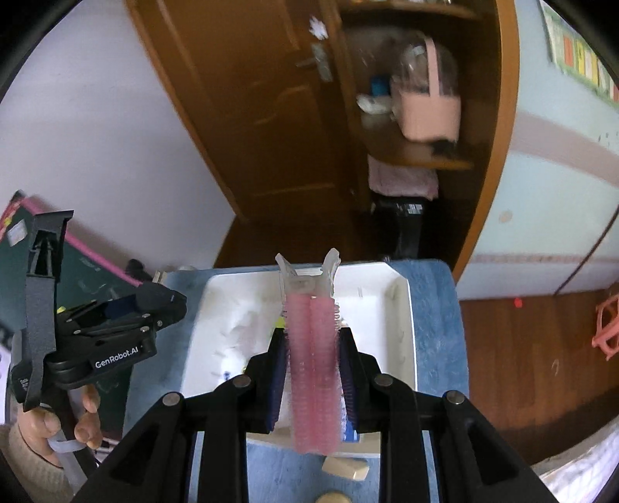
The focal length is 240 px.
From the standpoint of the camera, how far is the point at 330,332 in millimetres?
92

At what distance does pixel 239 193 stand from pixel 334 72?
0.941 metres

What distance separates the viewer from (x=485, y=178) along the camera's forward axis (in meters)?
0.424

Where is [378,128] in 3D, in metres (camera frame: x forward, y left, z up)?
(0.638, -0.207, 0.460)

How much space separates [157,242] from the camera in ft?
3.051

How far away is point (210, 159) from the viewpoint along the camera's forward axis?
1191 mm

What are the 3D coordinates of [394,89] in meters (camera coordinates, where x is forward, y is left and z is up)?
(0.536, -0.246, 0.562)

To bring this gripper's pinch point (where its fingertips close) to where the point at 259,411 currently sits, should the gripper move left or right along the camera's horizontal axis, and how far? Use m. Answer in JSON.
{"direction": "left", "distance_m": 0.017}

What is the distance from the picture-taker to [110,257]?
0.678 metres

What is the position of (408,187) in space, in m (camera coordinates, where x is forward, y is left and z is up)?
(0.790, -0.352, 0.319)

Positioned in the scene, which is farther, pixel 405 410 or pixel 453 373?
pixel 453 373

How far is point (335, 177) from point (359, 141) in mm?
269

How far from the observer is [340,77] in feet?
2.438

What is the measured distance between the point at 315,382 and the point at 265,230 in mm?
1482

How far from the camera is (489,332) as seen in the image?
0.857m

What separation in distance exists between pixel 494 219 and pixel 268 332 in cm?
68.2

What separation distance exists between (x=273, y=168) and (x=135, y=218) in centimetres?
78.0

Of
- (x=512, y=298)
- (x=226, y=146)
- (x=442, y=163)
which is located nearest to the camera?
(x=442, y=163)

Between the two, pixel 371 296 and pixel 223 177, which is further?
pixel 223 177

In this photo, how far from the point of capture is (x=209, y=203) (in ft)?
4.222

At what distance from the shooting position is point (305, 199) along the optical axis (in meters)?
1.409

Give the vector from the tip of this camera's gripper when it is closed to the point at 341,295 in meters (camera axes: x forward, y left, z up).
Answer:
(0.256, -0.045, 0.001)

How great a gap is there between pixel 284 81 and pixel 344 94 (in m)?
0.272

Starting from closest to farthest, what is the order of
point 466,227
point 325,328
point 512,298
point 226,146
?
point 325,328
point 466,227
point 512,298
point 226,146

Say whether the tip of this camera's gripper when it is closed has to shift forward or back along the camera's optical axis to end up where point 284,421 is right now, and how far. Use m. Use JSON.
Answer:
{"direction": "forward", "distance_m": 0.164}

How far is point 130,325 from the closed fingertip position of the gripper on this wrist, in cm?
13.6

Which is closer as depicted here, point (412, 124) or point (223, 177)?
point (412, 124)
